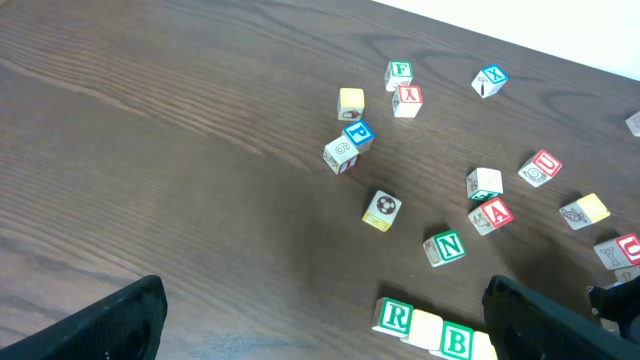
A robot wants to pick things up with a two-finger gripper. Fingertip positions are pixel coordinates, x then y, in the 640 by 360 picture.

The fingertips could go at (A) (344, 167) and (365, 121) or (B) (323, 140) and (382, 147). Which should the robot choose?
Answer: B

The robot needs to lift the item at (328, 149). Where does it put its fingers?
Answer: [[331, 138], [365, 165]]

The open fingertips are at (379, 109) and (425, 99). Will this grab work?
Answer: Yes

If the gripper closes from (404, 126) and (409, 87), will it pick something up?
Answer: No

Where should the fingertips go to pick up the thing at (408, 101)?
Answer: [[381, 109], [425, 101]]

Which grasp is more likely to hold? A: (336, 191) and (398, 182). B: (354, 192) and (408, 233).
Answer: B

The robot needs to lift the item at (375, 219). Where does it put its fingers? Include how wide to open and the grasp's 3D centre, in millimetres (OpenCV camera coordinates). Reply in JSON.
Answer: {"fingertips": [[359, 203], [399, 225]], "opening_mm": 51, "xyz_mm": [66, 39, 376]}

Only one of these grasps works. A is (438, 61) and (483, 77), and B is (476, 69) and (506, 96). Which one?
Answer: B

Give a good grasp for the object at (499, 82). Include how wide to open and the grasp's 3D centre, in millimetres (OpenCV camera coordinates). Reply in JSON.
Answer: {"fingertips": [[463, 77], [508, 93]], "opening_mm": 70, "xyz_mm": [243, -141, 480]}

